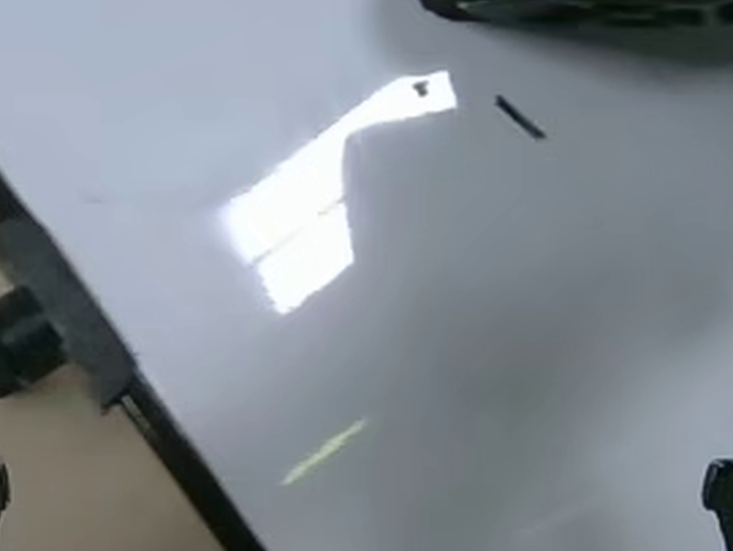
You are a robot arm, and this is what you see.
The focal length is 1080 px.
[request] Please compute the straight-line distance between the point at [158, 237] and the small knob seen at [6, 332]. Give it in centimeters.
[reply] It's about 2.8 cm.
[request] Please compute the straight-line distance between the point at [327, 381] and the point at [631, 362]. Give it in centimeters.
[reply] It's about 5.1 cm.
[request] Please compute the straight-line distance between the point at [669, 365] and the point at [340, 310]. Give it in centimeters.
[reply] It's about 5.5 cm.
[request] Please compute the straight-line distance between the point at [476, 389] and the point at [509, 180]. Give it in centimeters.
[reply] It's about 3.5 cm.
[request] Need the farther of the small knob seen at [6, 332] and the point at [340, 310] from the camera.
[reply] It would be the point at [340, 310].
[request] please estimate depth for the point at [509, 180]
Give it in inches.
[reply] Roughly 7.1 in from the viewpoint.
